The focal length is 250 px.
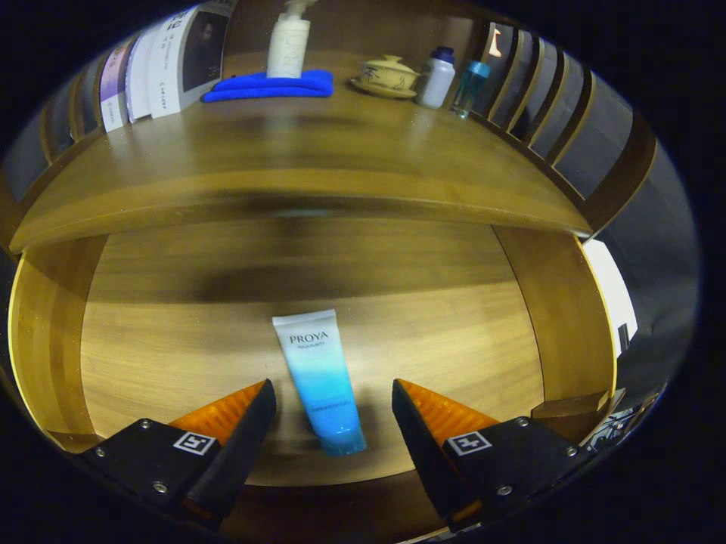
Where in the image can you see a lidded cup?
[389, 75]

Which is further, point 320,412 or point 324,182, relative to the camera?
point 320,412

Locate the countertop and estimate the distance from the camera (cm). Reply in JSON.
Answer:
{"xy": [296, 162], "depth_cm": 10.8}

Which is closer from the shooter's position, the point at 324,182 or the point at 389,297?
the point at 324,182

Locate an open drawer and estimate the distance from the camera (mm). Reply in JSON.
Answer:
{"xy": [161, 355], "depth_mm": 137}

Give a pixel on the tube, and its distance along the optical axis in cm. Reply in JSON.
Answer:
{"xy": [319, 381], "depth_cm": 14.3}

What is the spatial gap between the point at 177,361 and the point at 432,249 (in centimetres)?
26.8

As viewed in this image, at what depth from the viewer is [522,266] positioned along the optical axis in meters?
0.26

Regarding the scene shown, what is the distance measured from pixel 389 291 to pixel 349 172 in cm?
13.3

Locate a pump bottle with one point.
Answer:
[289, 42]

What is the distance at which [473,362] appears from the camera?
0.20 metres

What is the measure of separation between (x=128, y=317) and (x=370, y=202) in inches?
8.89

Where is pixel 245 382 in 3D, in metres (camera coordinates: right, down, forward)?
(-0.084, 0.093, 0.149)

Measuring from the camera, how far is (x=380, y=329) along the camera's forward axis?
198 mm

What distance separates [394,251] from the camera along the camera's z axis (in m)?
0.24

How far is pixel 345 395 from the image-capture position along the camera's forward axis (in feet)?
0.47

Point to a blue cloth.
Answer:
[270, 85]

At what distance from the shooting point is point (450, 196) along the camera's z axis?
12.0cm

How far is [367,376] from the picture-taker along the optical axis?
0.17 m

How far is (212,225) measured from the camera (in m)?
0.21

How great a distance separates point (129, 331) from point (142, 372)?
4.4 centimetres

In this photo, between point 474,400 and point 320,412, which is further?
point 474,400

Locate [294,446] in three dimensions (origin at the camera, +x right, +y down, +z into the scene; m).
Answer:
(-0.045, 0.147, 0.133)
